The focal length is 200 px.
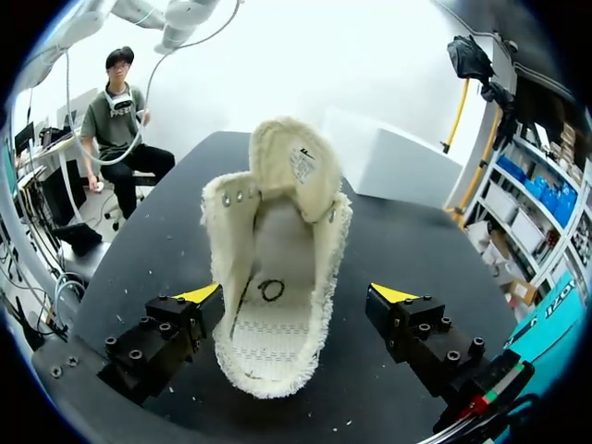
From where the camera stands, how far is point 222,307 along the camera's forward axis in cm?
10.3

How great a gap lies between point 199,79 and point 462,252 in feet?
5.81

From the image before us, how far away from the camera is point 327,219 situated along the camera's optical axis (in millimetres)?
146

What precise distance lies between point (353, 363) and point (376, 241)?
0.593 feet

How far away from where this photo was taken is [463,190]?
61.36 inches

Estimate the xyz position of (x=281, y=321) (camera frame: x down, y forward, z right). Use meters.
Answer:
(0.082, 0.143, -0.013)

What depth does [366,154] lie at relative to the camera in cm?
34.3

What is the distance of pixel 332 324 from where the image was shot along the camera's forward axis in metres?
0.16

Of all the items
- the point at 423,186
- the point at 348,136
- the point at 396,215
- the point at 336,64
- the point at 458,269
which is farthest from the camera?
the point at 336,64

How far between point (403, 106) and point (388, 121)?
0.21 meters

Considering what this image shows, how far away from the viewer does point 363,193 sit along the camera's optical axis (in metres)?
0.38

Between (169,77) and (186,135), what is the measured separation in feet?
1.87

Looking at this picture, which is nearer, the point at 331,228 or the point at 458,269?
the point at 331,228

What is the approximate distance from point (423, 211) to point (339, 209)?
0.38 m

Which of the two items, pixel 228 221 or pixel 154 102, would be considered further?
pixel 154 102

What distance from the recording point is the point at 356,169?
38.6 centimetres

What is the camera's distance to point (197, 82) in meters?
1.09

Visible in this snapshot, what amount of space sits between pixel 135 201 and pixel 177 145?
720 mm

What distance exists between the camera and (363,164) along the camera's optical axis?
35.7cm

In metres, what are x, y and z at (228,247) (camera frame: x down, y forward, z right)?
(0.020, 0.136, -0.050)

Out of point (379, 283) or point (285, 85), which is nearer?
point (379, 283)

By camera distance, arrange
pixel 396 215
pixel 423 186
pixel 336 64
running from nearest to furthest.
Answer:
pixel 396 215
pixel 423 186
pixel 336 64

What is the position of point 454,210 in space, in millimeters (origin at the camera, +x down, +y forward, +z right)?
(-98, 1504, 1587)
